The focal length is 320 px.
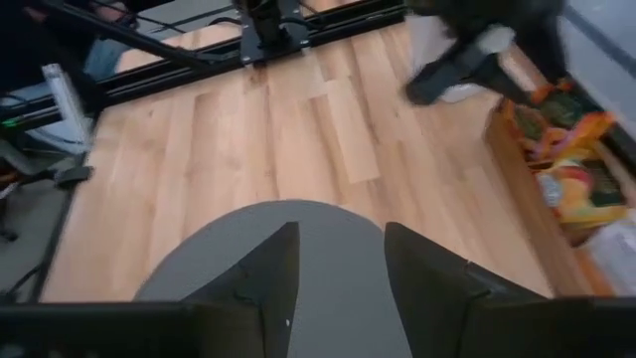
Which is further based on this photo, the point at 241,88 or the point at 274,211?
the point at 241,88

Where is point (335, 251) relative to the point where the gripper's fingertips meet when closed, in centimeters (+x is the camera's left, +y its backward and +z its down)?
(-1.2, -25.6, 6.1)

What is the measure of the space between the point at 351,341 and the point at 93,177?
47.8 centimetres

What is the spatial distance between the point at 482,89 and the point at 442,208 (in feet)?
0.646

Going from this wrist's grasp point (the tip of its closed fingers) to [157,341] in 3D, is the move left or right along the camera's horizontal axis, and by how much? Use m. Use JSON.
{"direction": "left", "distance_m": 0.028}

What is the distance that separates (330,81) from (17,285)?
51.9 cm

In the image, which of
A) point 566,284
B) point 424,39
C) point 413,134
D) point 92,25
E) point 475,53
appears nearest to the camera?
point 475,53

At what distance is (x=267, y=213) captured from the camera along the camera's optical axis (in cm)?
41.1

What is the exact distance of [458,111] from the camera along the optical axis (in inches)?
17.22

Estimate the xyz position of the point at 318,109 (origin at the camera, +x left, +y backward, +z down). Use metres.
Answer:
(-0.005, -0.496, -0.109)

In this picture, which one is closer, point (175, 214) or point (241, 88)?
point (175, 214)

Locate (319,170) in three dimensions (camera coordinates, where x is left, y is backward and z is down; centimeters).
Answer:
(-0.6, -43.4, -1.4)

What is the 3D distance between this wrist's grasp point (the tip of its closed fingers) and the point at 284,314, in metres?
0.040

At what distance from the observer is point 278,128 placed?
0.492 metres

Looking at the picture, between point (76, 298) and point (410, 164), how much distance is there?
0.459 metres

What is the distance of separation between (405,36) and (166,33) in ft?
1.693

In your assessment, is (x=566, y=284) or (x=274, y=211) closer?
(x=566, y=284)

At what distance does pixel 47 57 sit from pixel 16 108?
8.33 inches

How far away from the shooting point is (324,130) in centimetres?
47.1

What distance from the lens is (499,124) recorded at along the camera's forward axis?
36.1cm

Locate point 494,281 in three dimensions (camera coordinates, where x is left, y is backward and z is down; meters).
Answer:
(-0.037, -0.066, 0.021)

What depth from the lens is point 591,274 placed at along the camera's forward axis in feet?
0.911

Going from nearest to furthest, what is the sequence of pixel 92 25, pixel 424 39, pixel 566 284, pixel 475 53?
pixel 475 53
pixel 566 284
pixel 424 39
pixel 92 25

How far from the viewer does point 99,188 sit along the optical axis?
507mm

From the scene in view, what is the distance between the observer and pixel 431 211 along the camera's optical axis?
36.9cm

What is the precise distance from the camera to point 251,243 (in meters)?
0.393

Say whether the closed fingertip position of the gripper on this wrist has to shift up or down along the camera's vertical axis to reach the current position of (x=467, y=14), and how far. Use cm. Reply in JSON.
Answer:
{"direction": "up", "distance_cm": 14.8}
